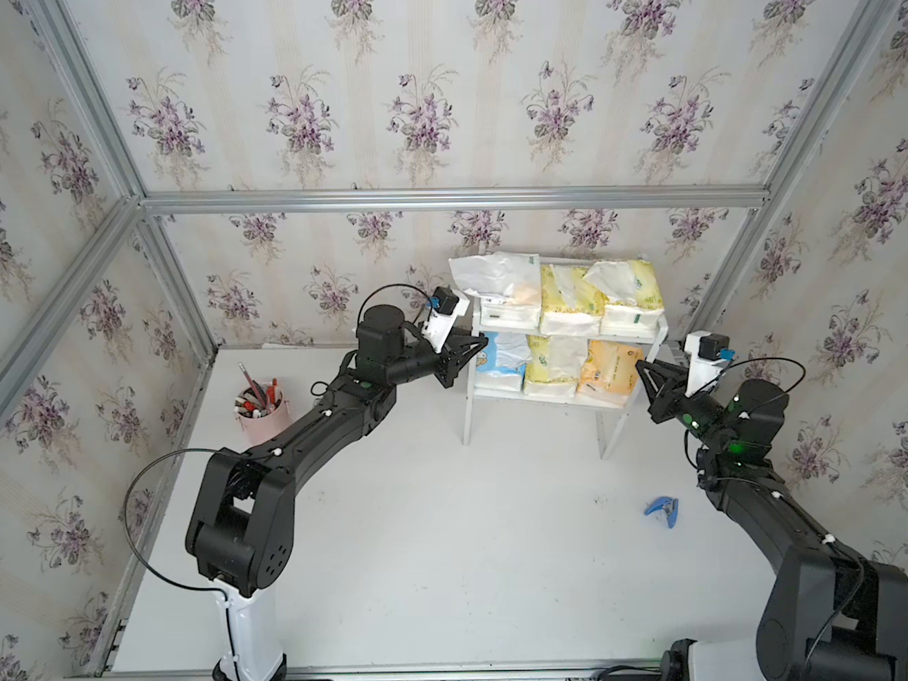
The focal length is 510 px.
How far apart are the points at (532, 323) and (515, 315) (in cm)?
3.0
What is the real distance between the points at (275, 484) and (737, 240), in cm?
104.1
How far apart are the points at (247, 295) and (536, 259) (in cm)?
67.2
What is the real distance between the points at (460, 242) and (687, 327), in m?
0.610
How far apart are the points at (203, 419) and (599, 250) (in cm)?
93.0
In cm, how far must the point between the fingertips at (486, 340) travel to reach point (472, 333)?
3.4
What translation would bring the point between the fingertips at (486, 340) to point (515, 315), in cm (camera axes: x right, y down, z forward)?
3.8, -3.1, -5.7
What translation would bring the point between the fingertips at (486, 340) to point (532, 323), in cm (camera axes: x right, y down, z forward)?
6.5, -2.1, -4.7
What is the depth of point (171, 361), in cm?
111.0
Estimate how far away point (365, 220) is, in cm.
102.5
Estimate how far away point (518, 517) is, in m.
0.933
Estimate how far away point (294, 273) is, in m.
1.113
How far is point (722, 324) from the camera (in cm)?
116.7
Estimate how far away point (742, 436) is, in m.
0.651
